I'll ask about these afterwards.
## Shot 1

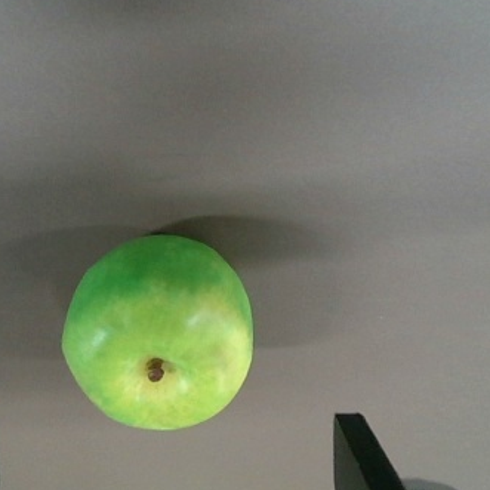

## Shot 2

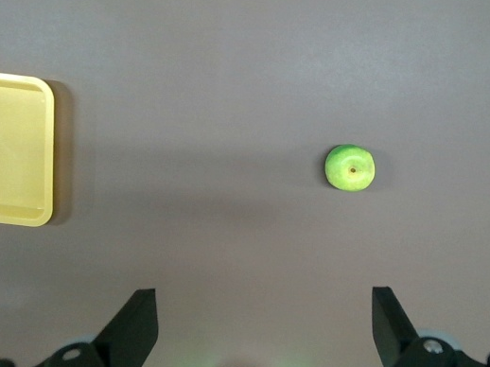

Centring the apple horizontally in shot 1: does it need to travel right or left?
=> right
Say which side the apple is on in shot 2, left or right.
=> right
